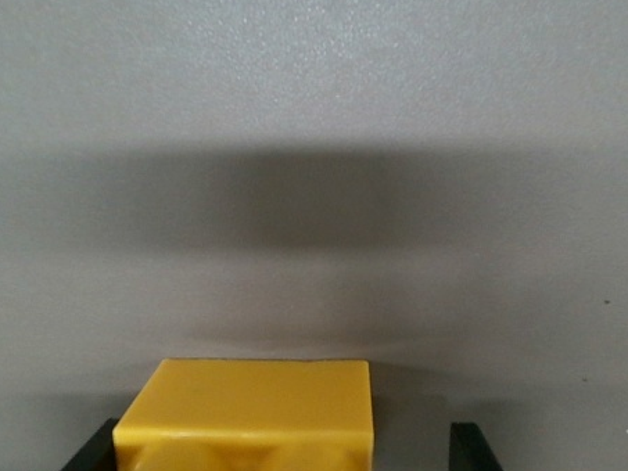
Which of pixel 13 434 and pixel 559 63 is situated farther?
pixel 13 434

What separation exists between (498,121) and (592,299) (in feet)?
0.197

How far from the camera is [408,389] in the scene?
6.45 inches

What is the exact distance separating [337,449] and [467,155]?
0.084 m

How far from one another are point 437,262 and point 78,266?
0.104 m

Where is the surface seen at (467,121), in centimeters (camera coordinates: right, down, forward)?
(4.2, -3.1, 14.4)

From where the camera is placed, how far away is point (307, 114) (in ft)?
0.477

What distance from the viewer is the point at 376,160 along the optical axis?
0.148 metres

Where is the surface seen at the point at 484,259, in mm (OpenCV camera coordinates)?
(49, 7, 153)

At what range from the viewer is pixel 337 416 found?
136 mm

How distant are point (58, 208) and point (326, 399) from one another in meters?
0.092

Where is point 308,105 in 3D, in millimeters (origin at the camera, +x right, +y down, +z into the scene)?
(-1, -35, 145)

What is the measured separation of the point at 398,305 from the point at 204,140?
2.86 inches

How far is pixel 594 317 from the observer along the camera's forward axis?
156 millimetres

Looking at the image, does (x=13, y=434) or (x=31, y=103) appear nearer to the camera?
(x=31, y=103)

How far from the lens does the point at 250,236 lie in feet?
0.505

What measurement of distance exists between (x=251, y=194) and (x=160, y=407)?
62 mm

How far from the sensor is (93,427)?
170 mm

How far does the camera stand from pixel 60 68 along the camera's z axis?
145mm

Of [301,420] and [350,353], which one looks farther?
[350,353]

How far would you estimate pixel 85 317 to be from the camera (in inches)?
6.34
